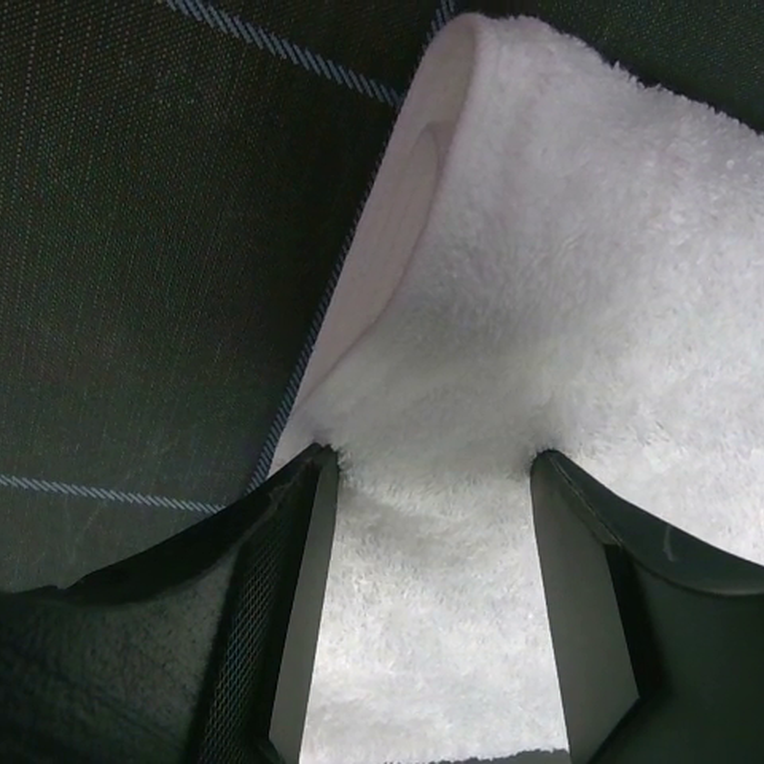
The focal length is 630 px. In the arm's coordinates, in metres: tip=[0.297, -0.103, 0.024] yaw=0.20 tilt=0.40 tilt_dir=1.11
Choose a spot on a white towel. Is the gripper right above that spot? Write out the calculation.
White towel: pixel (599, 274)
Going straight down, the gripper lands at: (433, 461)
Gap right in the picture ~ 0.036 m
Gap up in the picture ~ 0.045 m
Picture right, in the arm's axes = (cos(yaw), sin(yaw)) = (cos(0.20), sin(0.20)) = (0.980, 0.199)
Picture up, in the arm's axes = (-sin(yaw), cos(yaw)) = (-0.199, 0.980)
Move = gap right * picture right + gap up * picture up = 0.036 * (0.980, 0.199) + 0.045 * (-0.199, 0.980) = (0.026, 0.051) m
Target = tip + move = (0.297, -0.103) + (0.026, 0.051) = (0.323, -0.052) m
Length of the move = sqrt(0.026**2 + 0.051**2) = 0.057 m
Lined up (within 0.02 m)? 0.057 >= 0.02, so no
